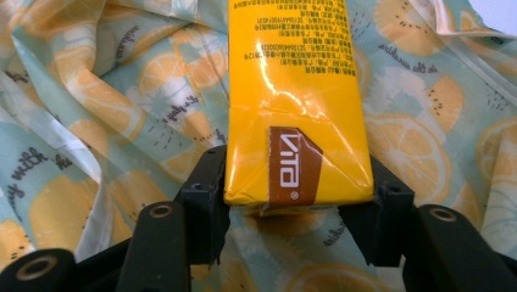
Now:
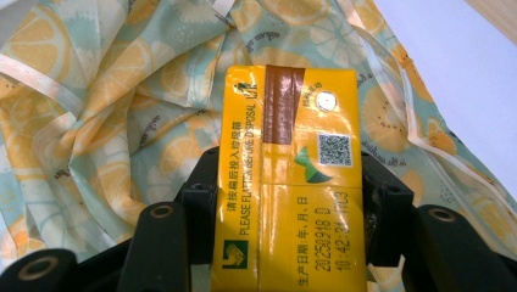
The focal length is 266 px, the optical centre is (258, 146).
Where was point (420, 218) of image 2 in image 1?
on the gripper
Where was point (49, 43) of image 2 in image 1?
out of view
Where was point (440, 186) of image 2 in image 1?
[484, 90]
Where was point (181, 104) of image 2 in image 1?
[164, 12]
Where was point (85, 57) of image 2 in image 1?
out of view
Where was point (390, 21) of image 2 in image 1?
out of view
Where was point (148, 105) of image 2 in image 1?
[125, 16]
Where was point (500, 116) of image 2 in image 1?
out of view
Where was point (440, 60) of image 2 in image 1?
out of view
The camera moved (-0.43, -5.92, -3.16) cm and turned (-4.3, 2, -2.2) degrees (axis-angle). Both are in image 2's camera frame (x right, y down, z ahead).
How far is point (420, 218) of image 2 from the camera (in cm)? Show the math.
In image 1: it moves with the camera, so can't triangulate
Estimated depth ≈ 6.6 cm
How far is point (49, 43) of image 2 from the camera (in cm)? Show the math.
In image 1: out of view, so can't triangulate
Estimated depth ≈ 11.3 cm
